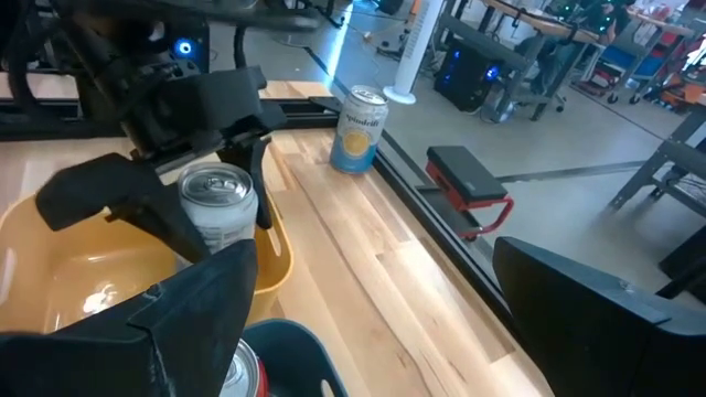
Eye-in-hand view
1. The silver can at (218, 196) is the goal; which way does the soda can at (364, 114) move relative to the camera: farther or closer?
Closer
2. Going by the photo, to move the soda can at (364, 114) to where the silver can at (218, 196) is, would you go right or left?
Left
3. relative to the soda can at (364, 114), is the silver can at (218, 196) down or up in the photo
Down
